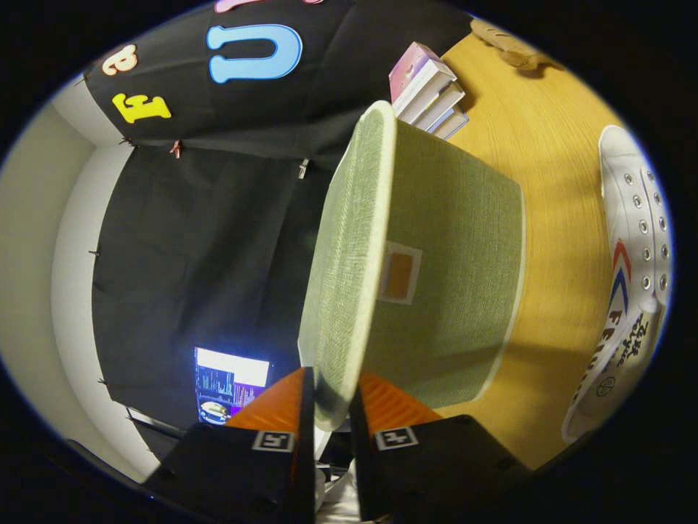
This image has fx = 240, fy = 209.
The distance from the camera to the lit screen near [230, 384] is 85 centimetres.
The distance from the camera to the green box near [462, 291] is 18 centimetres.
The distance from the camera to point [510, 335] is 20 centimetres.
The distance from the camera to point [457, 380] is 18 centimetres.
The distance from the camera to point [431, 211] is 17 centimetres.
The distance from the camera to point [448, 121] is 31 centimetres.
